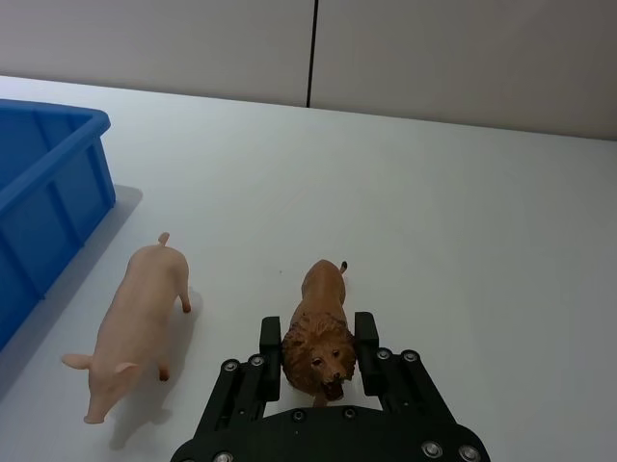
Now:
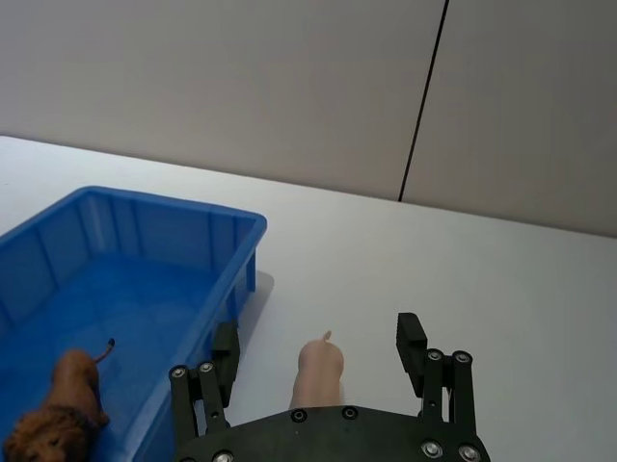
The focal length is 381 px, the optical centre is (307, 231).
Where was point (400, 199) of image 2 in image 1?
[308, 105]
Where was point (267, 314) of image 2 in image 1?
[126, 230]
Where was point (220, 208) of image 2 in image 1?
[48, 105]
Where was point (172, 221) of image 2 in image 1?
out of view
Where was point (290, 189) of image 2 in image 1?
[181, 99]
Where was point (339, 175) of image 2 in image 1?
[236, 80]
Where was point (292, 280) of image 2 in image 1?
[165, 193]
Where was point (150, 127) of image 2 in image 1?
out of view
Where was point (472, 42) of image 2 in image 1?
out of view
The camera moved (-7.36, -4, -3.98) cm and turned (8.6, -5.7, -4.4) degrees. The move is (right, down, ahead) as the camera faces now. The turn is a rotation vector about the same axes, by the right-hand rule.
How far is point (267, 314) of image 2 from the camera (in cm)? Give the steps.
In image 1: (126, 230)
Lens distortion: small
Without the rotation = (126, 230) rotated by (-8.6, 5.7, 4.4) degrees = (168, 274)
Shift in x = 168 - 267 = -99 px
Pixels from centre = 168 - 307 = -139 px
Depth = (focal length * move right - pixels from centre * move ahead) / shift = (381 * (-7.36) - (-139) * (-3.98)) / (-99) = (-2804.16 - 553.22) / (-99) = -3357.38 / (-99) = 33.9 cm
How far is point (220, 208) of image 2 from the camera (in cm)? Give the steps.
In image 1: (48, 105)
Lens distortion: small
Without the rotation = (48, 105) rotated by (-8.6, 5.7, 4.4) degrees = (116, 155)
Shift in x = 116 - 220 = -104 px
Pixels from centre = 116 - 307 = -191 px
Depth = (focal length * move right - pixels from centre * move ahead) / shift = (381 * (-7.36) - (-191) * (-3.98)) / (-104) = (-2804.16 - 760.18) / (-104) = -3564.34 / (-104) = 34.3 cm
